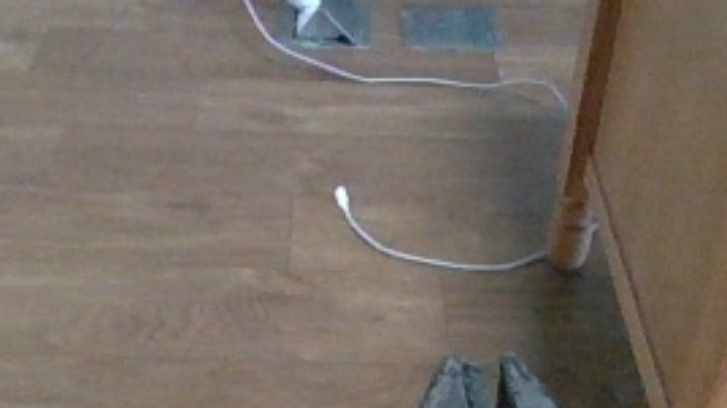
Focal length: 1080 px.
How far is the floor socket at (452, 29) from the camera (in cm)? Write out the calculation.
Real span ≈ 12.7 cm
Endpoints: (404, 29), (498, 29)
Span in the image = 498 - 404 = 94 px
Distance from the camera = focal length × real span / span in the image = 1080 × 12.7 / 94 = 145.9 cm
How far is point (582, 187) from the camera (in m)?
0.949
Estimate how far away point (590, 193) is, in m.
0.904
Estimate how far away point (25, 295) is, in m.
0.944
